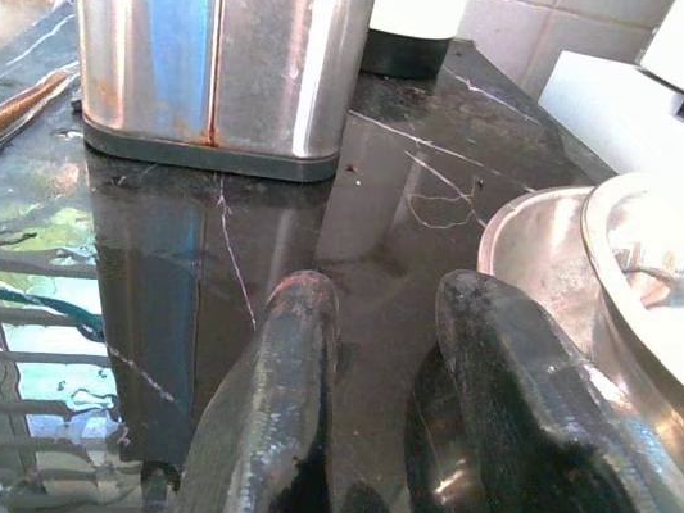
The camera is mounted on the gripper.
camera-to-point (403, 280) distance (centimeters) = 19.0
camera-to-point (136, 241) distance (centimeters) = 17.5
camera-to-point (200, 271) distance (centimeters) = 17.0
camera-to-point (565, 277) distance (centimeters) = 15.1
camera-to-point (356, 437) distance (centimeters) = 13.0
